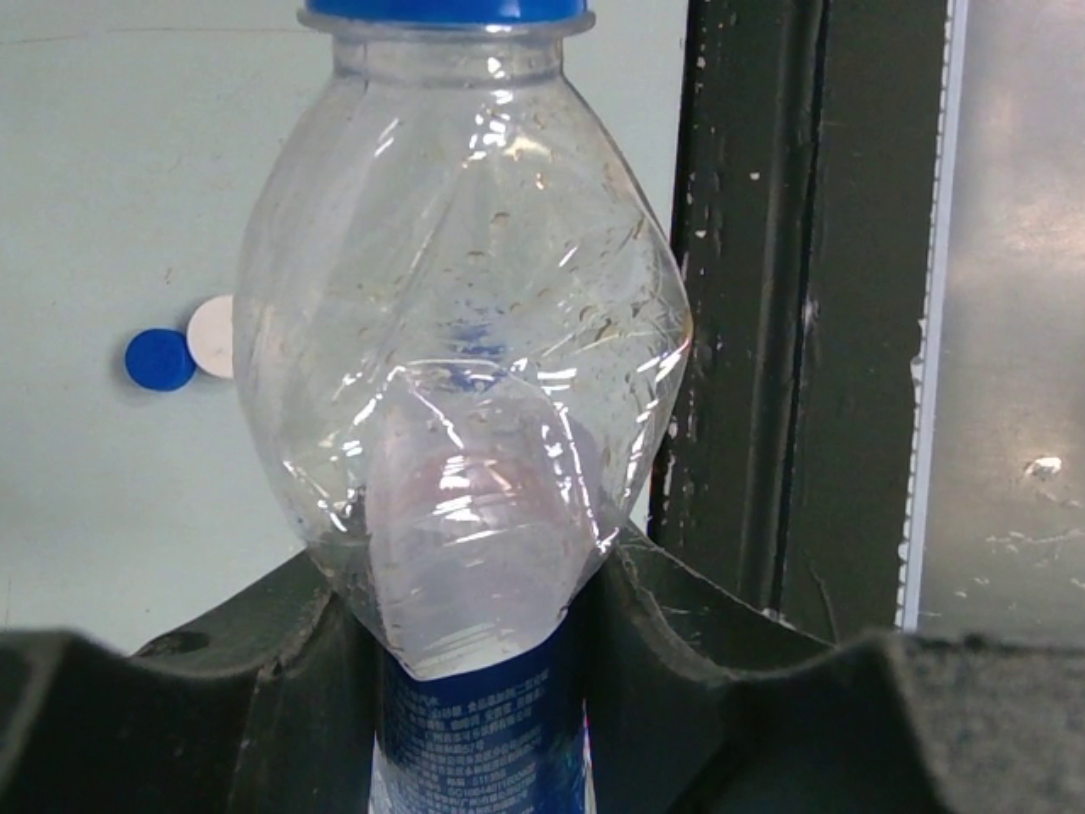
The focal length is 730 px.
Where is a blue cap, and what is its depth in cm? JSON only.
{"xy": [158, 355], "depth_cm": 34.4}
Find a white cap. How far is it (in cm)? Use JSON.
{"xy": [212, 321], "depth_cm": 34.3}
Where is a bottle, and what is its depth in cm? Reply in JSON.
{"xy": [461, 309], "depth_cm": 8.4}
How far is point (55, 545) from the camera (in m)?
0.354
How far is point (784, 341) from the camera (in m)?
0.352
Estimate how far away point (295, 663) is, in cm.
6.8
